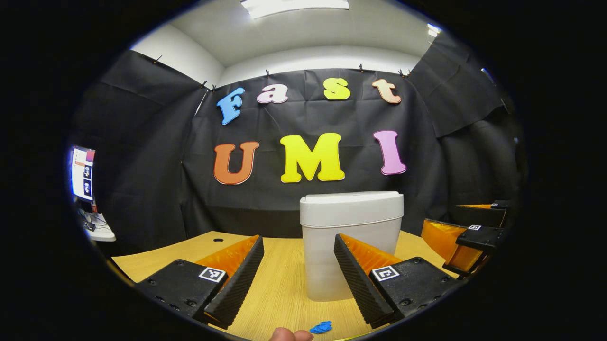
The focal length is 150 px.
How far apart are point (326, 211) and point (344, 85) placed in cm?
104.3

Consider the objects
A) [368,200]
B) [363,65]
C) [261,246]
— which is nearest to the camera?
[261,246]

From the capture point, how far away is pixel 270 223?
2.417 ft

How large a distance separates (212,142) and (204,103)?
44.7 centimetres

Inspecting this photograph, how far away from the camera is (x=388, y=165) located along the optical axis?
2.399 feet

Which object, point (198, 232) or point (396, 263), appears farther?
point (198, 232)

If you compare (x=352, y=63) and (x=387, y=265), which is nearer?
(x=387, y=265)

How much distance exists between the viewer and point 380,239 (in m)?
0.20

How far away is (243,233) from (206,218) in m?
0.27

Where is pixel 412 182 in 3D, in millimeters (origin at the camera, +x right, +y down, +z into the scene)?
(628, 55, 695)

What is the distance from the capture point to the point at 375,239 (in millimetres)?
204

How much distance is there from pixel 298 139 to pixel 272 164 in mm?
209

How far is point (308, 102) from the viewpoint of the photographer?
2.832 feet

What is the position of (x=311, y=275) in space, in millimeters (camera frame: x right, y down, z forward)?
(18, 207, 211)

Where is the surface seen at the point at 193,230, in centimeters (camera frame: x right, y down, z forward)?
(-69.6, 41.6, 72.5)

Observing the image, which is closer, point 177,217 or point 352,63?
point 177,217

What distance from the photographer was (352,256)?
0.10 metres

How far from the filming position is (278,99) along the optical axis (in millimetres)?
884

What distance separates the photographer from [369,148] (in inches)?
30.19

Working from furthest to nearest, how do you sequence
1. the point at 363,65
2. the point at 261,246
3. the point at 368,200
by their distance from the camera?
the point at 363,65, the point at 368,200, the point at 261,246

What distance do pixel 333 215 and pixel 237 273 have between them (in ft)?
0.53

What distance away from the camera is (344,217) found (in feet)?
0.68

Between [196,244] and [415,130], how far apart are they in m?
1.38
